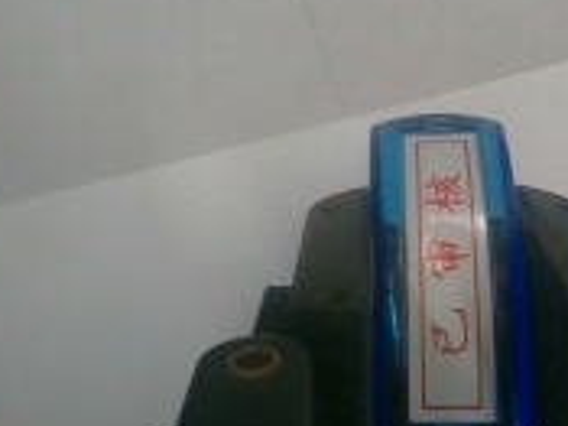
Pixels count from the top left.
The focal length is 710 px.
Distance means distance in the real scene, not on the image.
measured distance the spot at pixel (225, 170) to the spot at pixel (131, 125):
2.4 centimeters.
camera depth of the spot at pixel (34, 86):
16.7 centimeters.
the spot at pixel (225, 170) depth value:
15.4 centimeters.
camera-to-spot at pixel (293, 372) distance:
7.0 centimeters.
